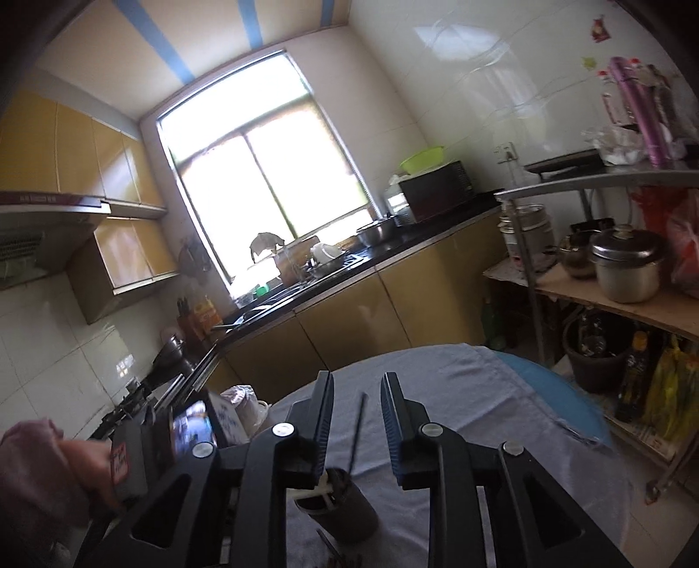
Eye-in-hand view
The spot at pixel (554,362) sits 3.0ft from the camera.
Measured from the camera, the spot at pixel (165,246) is 4.8ft away.
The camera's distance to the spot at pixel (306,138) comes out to 5.2ft.
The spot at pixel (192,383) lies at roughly 2.8ft from the camera.
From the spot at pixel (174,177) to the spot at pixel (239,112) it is 2.2ft.
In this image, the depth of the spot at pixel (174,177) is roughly 4.7ft.
